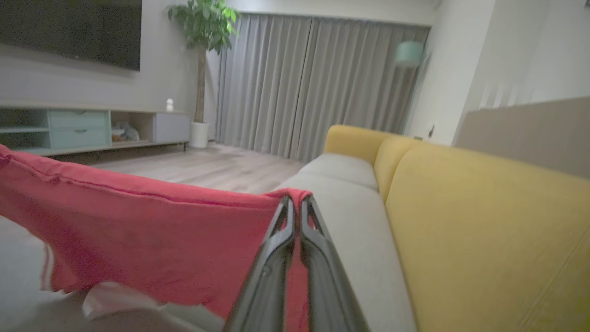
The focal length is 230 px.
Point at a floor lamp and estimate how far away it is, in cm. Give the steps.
Position in the image: (409, 53)
Edges: (395, 53), (422, 55)
Size in pixels = sqrt((422 - 395)^2 + (55 - 53)^2) = 27 px
True size ≈ 29.0 cm
Distance = focal length * true size / size in pixels = 230 * 29.0 / 27 = 247.0 cm
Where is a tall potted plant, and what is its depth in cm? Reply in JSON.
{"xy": [203, 28], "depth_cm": 272.1}
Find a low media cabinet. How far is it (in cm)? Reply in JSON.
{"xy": [79, 127], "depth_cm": 175.1}
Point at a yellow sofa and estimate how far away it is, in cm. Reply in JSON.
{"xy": [461, 221], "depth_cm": 46.0}
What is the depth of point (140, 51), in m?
2.40
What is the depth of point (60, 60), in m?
1.75
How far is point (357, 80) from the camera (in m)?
3.22
